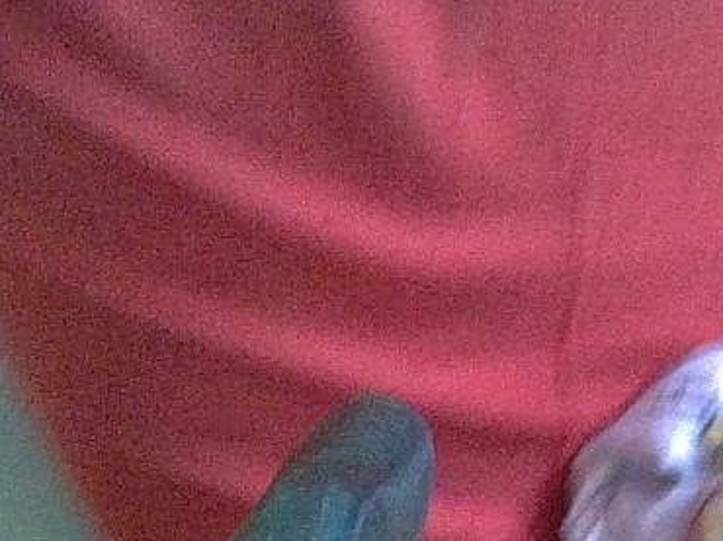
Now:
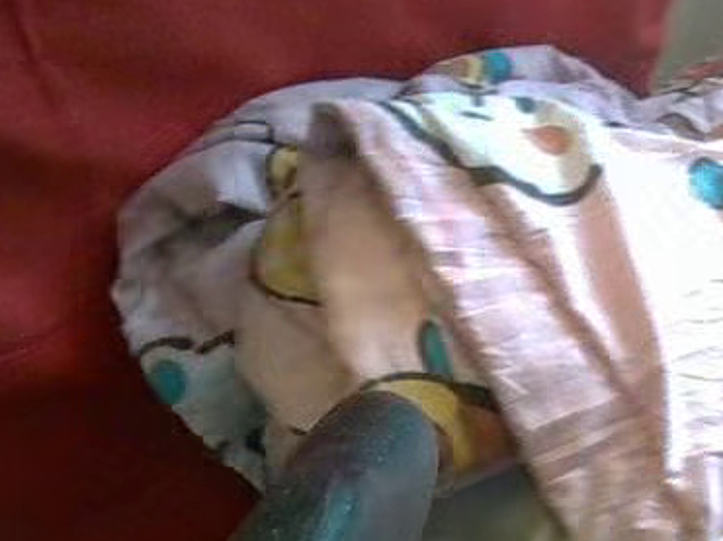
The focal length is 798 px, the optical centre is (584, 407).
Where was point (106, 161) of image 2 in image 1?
[578, 418]
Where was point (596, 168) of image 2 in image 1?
out of view
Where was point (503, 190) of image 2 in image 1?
out of view
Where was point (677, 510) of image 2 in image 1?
out of view
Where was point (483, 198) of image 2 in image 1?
out of view
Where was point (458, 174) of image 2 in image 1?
out of view
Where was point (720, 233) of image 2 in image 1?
out of view
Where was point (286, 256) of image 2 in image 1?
out of view
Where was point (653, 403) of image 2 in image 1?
out of view
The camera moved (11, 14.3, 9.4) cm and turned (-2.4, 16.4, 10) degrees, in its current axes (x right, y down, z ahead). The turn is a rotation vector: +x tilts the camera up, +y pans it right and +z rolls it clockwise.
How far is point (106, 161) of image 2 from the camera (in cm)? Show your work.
Match in image 1: (578, 418)
Lens distortion: small
With the camera's turn undone = (578, 418) rotated by (2.4, -16.4, -10) degrees = (343, 406)
Disparity in y = 406 - 161 = 245 px
Pixels from centre = 406 - 407 = -1 px
Depth = (focal length · move down - pixels from centre · move ahead) / disparity = (798 · 14.3 - (-1) · 9.4) / 245 = (11411.4 - (-9.4)) / 245 = 11420.8 / 245 = 46.6 cm
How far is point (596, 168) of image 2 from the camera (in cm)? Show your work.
Match in image 1: out of view, so can't triangulate
Estimated depth ≈ 43.6 cm
